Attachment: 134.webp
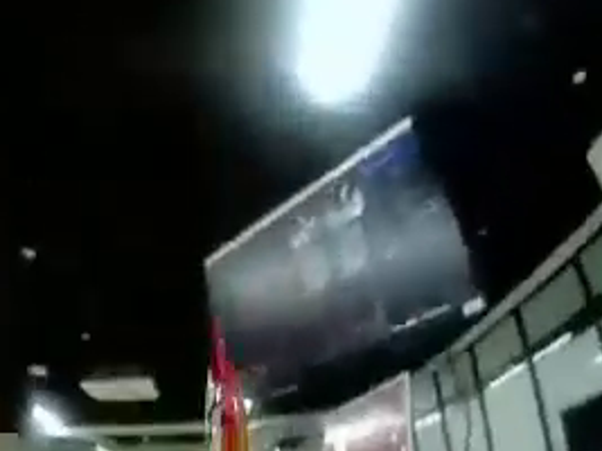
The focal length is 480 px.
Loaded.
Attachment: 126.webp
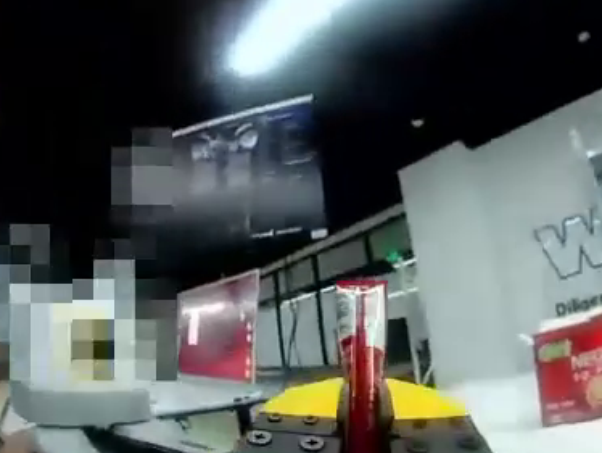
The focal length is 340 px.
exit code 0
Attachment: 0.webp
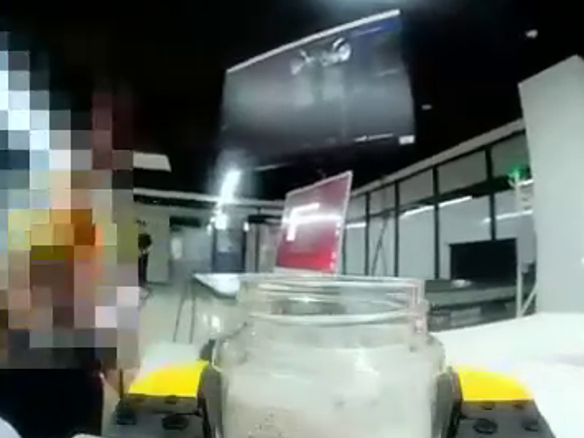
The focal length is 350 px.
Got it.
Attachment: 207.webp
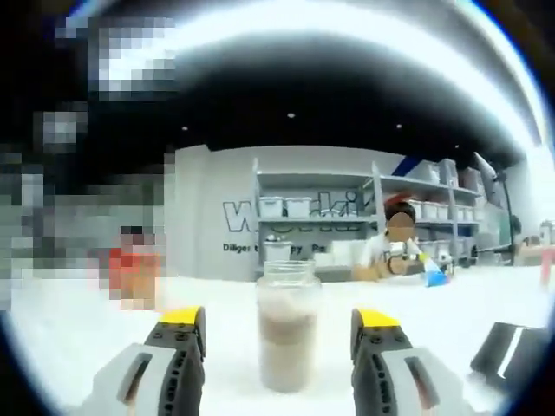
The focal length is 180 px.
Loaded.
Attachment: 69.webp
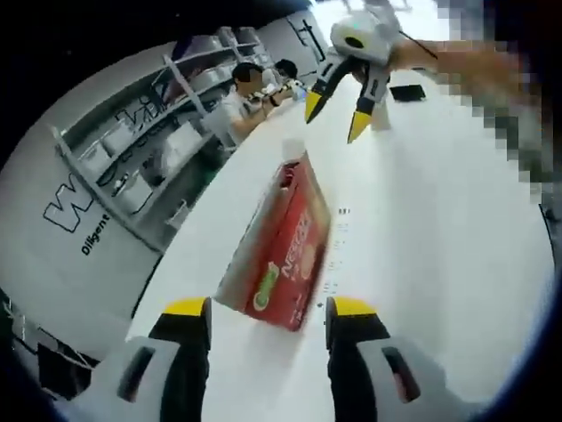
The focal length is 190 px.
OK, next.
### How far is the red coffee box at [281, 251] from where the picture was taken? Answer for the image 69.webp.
The range from the camera to the red coffee box at [281, 251] is 21 cm.

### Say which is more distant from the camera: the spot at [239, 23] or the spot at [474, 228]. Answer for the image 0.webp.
Out of the spot at [239, 23] and the spot at [474, 228], the one further from the camera is the spot at [474, 228].

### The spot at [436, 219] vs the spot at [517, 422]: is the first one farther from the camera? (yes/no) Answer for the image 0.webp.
yes

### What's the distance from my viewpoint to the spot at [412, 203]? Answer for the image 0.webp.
By my estimate, the spot at [412, 203] is 491 cm from the camera.

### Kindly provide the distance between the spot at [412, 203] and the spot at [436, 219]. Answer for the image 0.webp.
A straight line from the spot at [412, 203] to the spot at [436, 219] would be 58 cm long.

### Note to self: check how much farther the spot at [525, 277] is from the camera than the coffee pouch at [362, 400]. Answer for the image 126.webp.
Taking the coffee pouch at [362, 400] as the reference, the spot at [525, 277] is farther away by 211 cm.

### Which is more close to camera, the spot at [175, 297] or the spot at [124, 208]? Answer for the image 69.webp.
Out of the spot at [175, 297] and the spot at [124, 208], closest to the camera is the spot at [175, 297].

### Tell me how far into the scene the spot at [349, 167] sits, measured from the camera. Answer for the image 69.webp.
Measured from the camera, the spot at [349, 167] is 45 cm away.

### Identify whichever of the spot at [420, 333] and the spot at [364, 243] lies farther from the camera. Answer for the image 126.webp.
Given the spot at [420, 333] and the spot at [364, 243], the farther one from the lens is the spot at [364, 243].

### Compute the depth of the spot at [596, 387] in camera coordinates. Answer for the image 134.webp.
By my estimate, the spot at [596, 387] is 320 cm from the camera.

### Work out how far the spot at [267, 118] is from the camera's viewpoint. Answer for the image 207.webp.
The range from the camera to the spot at [267, 118] is 219 cm.

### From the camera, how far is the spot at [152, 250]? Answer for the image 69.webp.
The camera is separated from the spot at [152, 250] by 185 cm.

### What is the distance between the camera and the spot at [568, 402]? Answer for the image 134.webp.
The image puts the spot at [568, 402] at a depth of 348 cm.

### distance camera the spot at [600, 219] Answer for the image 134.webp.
Relative to the camera, the spot at [600, 219] sits at a depth of 323 cm.

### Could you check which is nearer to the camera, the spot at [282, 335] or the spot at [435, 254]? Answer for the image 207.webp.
Between the spot at [282, 335] and the spot at [435, 254], the one closer to the camera is the spot at [282, 335].

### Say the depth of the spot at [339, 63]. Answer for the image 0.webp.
The z-distance from the camera to the spot at [339, 63] is 79 cm.

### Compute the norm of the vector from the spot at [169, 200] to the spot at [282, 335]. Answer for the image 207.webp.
Taking depth into account, the spot at [169, 200] and the spot at [282, 335] are 296 cm apart.

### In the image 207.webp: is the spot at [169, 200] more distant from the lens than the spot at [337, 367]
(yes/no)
yes

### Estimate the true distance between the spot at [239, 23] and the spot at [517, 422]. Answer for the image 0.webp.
Between the spot at [239, 23] and the spot at [517, 422], the distance is 282 cm.

